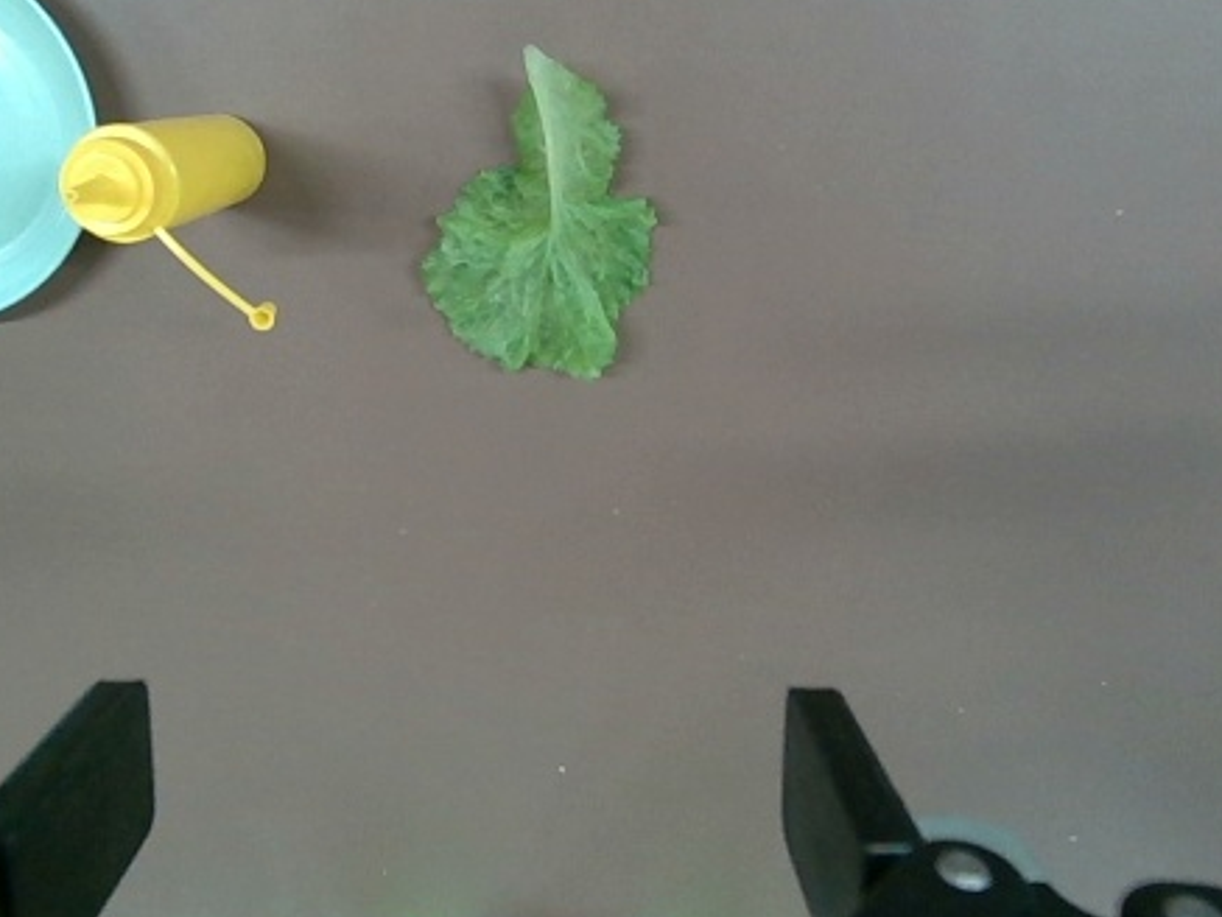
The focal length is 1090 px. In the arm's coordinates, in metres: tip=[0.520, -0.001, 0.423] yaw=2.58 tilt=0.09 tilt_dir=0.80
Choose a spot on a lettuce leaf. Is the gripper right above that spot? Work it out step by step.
Lettuce leaf: pixel (538, 261)
Where the gripper would land: (534, 275)
Gap right in the picture ≈ 0.002 m
Gap up in the picture ≈ 0.008 m
Picture right, in the arm's axes = (cos(yaw), sin(yaw)) = (cos(2.58), sin(2.58)) = (-0.846, 0.533)
Picture up, in the arm's axes = (-sin(yaw), cos(yaw)) = (-0.533, -0.846)
Move = gap right × picture right + gap up × picture up = 0.002 × (-0.846, 0.533) + 0.008 × (-0.533, -0.846) = (-0.006, -0.006) m
Goal = tip + move = (0.520, -0.001) + (-0.006, -0.006) = (0.514, -0.007) m
Distance to move = √((-0.006)² + (-0.006)²) = 0.008 m
Lined up (within 0.02 m)? 0.008 < 0.02, so yes
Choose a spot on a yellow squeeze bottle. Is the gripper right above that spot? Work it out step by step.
Yellow squeeze bottle: pixel (146, 177)
Where the gripper would land: (534, 275)
Gap right in the picture ≈ -0.149 m
Gap up in the picture ≈ 0.062 m
Picture right, in the arm's axes = (cos(yaw), sin(yaw)) = (cos(2.58), sin(2.58)) = (-0.846, 0.533)
Picture up, in the arm's axes = (-sin(yaw), cos(yaw)) = (-0.533, -0.846)
Move = gap right × picture right + gap up × picture up = -0.149 × (-0.846, 0.533) + 0.062 × (-0.533, -0.846) = (0.093, -0.132) m
Goal = tip + move = (0.520, -0.001) + (0.093, -0.132) = (0.613, -0.133) m
Distance to move = √(0.093² + (-0.132)²) = 0.161 m
Lined up (within 0.02 m)? 0.161 ≥ 0.02, so no
